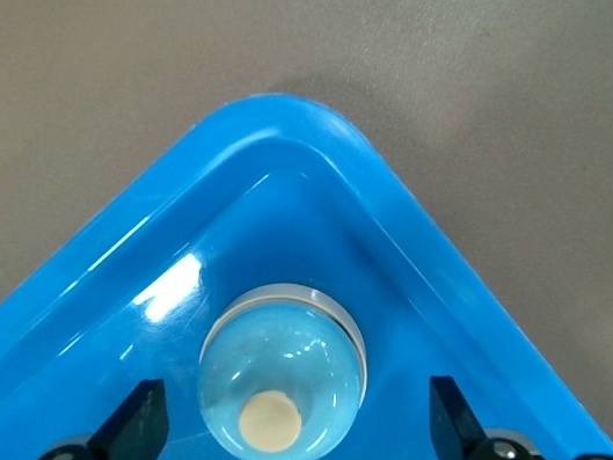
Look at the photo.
Seen from the camera, the surface at (350,445) lies at a depth of 19 centimetres.
The distance between the lens and the surface at (2,274) is 19 centimetres.
Depth-wise, of the surface at (376,358) and the surface at (117,429), the nearer is the surface at (117,429).
The distance from the camera to the surface at (546,12) is 15 centimetres.
In this image, the depth of the surface at (402,131) is roughly 17 centimetres.
The distance between the lens and the surface at (39,338) is 16 centimetres.
A straight line from the surface at (350,445) to the surface at (402,131) would be 13 centimetres long.
